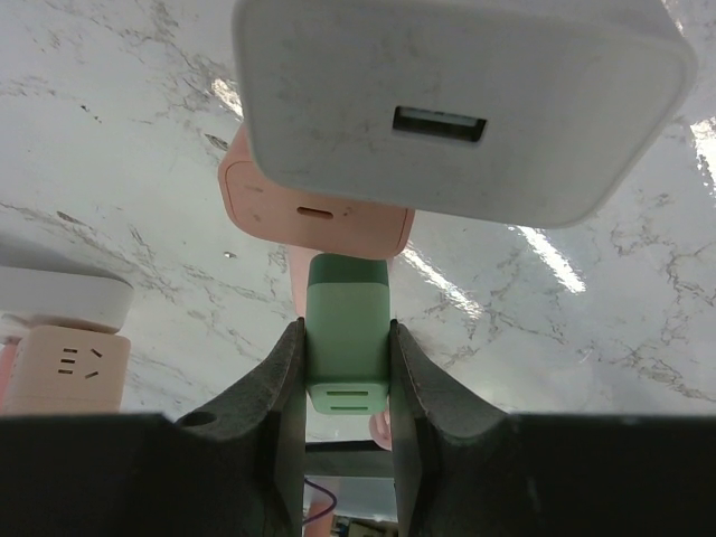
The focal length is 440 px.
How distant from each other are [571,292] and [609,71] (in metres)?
0.19

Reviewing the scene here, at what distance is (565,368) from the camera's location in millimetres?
281

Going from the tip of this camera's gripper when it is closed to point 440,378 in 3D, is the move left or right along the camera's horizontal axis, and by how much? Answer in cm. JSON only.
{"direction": "right", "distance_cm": 2.0}

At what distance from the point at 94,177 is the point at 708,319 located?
309 millimetres

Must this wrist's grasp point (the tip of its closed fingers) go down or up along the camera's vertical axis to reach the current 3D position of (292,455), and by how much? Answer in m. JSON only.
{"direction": "down", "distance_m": 0.017}

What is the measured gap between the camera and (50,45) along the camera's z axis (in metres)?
0.15

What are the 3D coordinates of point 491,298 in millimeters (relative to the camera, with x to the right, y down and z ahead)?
(72, 15, 233)

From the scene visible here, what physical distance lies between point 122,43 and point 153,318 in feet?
0.77

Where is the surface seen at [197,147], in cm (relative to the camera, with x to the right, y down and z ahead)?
(-6.7, -5.1, 18.3)

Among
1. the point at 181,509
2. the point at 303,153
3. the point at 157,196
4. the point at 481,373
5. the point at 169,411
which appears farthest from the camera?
the point at 169,411

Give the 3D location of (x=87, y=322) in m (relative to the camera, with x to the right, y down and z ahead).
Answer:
(-0.171, 0.034, 0.276)

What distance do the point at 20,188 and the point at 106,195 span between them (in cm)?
5.2

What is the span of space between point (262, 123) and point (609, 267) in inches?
7.32

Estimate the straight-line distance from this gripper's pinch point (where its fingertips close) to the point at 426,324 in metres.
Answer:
0.13

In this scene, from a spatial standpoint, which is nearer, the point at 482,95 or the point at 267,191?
the point at 482,95

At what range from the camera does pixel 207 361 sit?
15.72 inches

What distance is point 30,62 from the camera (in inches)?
6.41

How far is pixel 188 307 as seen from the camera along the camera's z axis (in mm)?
311

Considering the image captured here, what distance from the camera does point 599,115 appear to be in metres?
0.05

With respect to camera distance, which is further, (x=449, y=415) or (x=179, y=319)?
(x=179, y=319)

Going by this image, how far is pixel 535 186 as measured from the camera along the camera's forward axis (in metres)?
0.06

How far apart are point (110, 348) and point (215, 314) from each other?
2.72 inches

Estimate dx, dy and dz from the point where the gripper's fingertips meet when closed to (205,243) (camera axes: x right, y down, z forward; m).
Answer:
(-0.081, -0.035, 0.092)

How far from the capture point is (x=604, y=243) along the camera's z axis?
0.604ft

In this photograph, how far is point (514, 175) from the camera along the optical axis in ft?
0.21

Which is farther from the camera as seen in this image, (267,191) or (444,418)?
(267,191)

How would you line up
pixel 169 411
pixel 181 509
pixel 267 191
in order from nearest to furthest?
pixel 181 509 < pixel 267 191 < pixel 169 411
